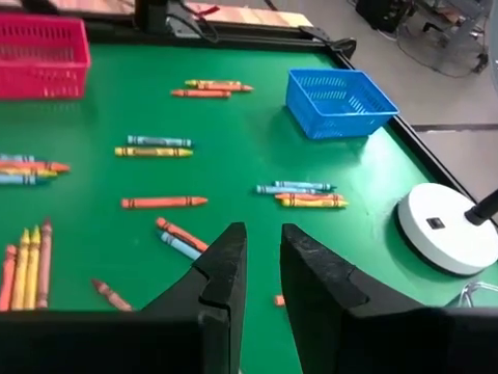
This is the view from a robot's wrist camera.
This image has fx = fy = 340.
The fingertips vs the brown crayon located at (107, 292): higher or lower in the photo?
higher
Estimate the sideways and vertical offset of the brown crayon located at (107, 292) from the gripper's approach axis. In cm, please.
left 12.2 cm, down 13.4 cm
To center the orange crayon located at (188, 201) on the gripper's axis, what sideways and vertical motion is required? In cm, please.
left 6.5 cm, down 9.4 cm
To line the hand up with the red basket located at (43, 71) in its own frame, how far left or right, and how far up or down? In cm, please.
left 23.9 cm, up 4.1 cm
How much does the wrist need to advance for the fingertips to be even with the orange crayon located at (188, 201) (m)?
0.249 m
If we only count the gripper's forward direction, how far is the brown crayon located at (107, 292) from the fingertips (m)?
0.143 m
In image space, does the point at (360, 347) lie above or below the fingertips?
below
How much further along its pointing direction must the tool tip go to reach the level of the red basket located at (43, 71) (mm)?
318 mm
